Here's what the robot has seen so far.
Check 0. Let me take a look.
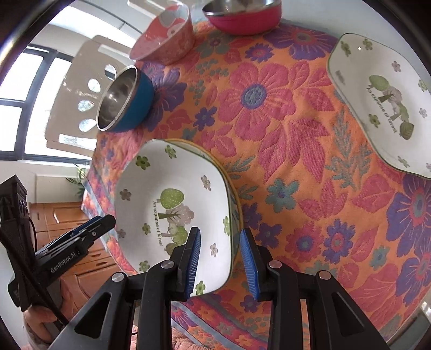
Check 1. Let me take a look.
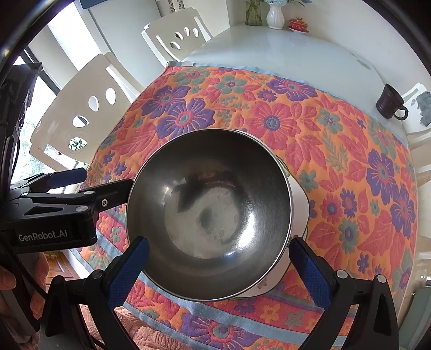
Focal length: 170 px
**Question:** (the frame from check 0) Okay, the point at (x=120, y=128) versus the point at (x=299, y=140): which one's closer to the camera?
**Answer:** The point at (x=299, y=140).

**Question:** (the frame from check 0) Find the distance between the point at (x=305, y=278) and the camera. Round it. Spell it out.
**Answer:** Seven centimetres.

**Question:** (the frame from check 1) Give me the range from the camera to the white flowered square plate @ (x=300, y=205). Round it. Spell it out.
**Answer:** Seventeen centimetres.

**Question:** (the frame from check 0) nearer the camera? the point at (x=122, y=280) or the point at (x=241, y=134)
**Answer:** The point at (x=122, y=280).

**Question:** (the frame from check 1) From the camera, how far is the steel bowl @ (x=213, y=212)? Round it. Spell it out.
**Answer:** Fifteen centimetres.

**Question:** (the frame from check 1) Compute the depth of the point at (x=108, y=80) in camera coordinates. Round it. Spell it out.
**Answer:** Thirty-two centimetres.

